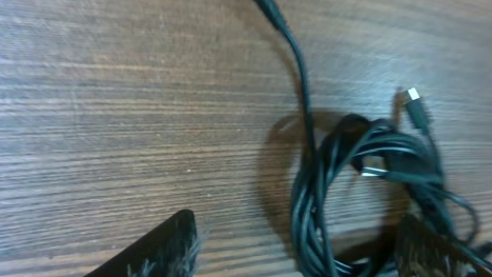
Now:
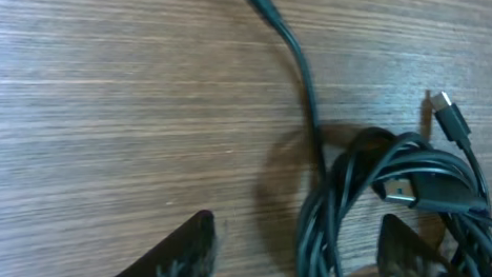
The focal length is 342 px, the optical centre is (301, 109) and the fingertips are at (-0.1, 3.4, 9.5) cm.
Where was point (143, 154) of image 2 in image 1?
[170, 128]
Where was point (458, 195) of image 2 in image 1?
[420, 169]
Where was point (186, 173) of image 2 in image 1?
[203, 146]
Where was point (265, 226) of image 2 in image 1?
[264, 193]
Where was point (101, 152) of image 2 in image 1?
[137, 125]
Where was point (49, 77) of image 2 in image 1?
[99, 63]
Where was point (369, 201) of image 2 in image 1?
[349, 177]
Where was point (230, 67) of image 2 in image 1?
[242, 61]
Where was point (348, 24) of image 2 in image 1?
[336, 30]
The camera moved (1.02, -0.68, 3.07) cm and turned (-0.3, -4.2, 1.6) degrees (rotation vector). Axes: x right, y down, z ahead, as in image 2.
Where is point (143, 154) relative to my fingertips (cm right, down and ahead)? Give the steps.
Match in image 1: (170, 128)
Lens distortion: small
Corrected for the turn = (170, 128) rotated by (0.3, 4.2, -1.6) degrees = (199, 129)
Shift in x = 199 - 143 = 56 px
Pixels from centre = 199 - 301 = -102 px
Depth = (focal length * move right - pixels from centre * move ahead) / shift = (342 * 1.02 - (-102) * 3.07) / 56 = (348.84 - (-313.14)) / 56 = 661.98 / 56 = 11.8 cm
Right of the camera = (x - centre x) * depth / focal length = (143 - 301) * 11.8 / 342 = -5.5 cm
Down from the camera = (y - centre y) * depth / focal length = (154 - 109) * 11.8 / 342 = 1.6 cm
From the fingertips = (right, down, depth) - fingertips = (-5.5, 1.6, 11.8) - (-0.1, 3.4, 9.5) = (-5.4, -1.8, 2.3) cm
Between the fingers? no
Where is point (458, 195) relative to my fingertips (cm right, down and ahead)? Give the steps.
Match in image 1: (420, 169)
Lens distortion: small
Corrected for the turn = (420, 169) rotated by (0.3, 4.2, -1.6) degrees = (450, 165)
Shift in y = 165 - 195 = -30 px
Pixels from centre = 165 - 109 = 56 px
Depth = (focal length * move down - pixels from centre * move ahead) / shift = (342 * (-0.68) - 56 * 3.07) / (-30) = (-232.56 - 171.92) / (-30) = -404.48 / (-30) = 13.5 cm
Right of the camera = (x - centre x) * depth / focal length = (458 - 301) * 13.5 / 342 = 6.2 cm
Down from the camera = (y - centre y) * depth / focal length = (195 - 109) * 13.5 / 342 = 3.4 cm
From the fingertips = (right, down, depth) - fingertips = (6.2, 3.4, 13.5) - (-0.1, 3.4, 9.5) = (6.3, 0.0, 4.0) cm
Between the fingers? no
